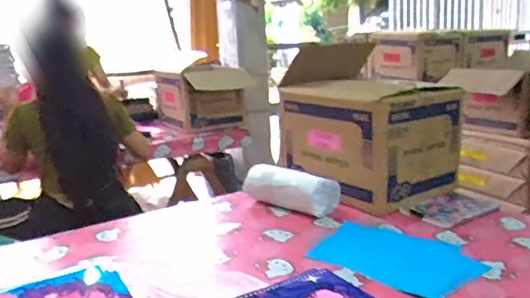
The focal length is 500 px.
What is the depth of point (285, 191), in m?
1.33
